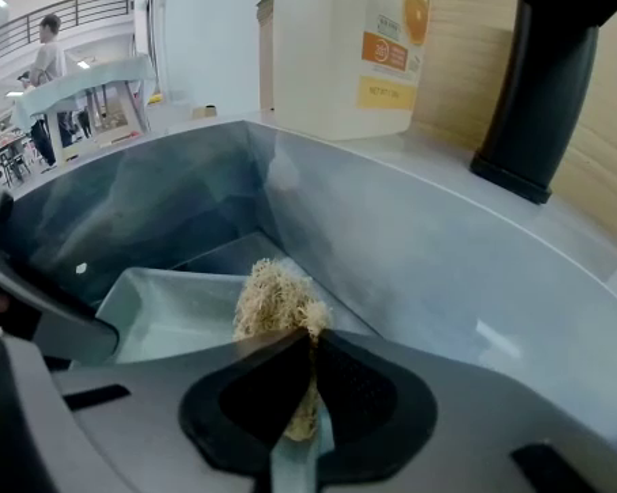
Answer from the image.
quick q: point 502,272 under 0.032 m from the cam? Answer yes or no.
no
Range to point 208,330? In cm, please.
15.3
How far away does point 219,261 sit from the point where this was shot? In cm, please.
21.9
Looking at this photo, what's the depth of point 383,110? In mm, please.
107
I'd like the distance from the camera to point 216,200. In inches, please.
7.8
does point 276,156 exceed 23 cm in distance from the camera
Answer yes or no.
no
